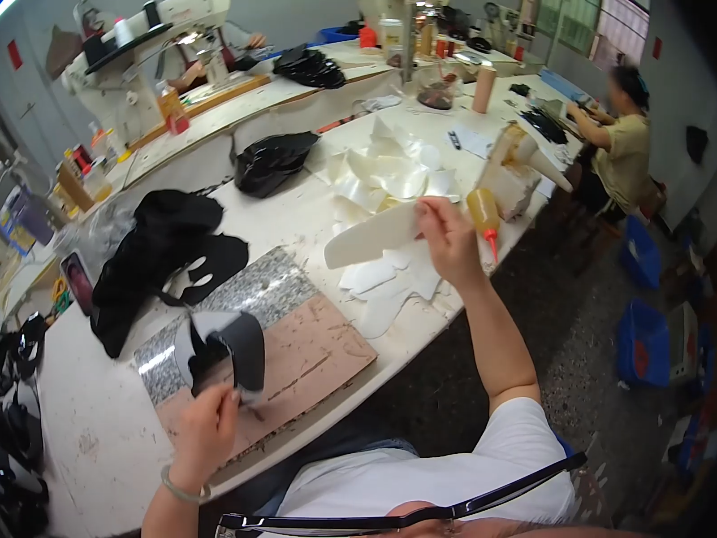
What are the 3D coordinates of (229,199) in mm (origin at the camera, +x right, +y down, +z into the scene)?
(-309, -168, 600)

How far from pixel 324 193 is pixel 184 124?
1.665 ft

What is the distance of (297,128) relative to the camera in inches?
30.44

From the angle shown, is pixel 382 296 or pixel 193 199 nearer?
pixel 382 296

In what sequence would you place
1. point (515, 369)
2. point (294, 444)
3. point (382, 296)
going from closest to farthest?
point (515, 369) < point (294, 444) < point (382, 296)

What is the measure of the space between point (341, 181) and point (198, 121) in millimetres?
514

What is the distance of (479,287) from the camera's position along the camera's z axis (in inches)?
12.18

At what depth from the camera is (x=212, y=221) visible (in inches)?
22.00

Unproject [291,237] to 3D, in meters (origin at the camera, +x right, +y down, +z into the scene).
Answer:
(-0.137, -0.064, 0.559)

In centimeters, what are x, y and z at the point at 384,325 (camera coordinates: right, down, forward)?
(4.6, 9.6, 46.8)

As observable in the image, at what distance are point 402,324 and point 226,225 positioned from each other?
0.427 meters

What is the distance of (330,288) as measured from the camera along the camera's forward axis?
50.4 cm

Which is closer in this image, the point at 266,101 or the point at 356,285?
the point at 356,285

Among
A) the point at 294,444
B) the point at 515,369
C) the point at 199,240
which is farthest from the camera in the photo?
the point at 199,240

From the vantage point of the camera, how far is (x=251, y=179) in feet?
1.879

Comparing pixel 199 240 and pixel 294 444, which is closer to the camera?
pixel 294 444

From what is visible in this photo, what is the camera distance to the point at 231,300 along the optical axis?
0.456m

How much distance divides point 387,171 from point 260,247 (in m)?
0.313

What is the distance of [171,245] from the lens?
495 mm

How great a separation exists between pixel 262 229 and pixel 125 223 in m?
0.384

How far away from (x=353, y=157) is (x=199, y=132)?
478mm

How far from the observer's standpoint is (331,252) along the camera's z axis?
1.192ft

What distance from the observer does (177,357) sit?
1.300ft
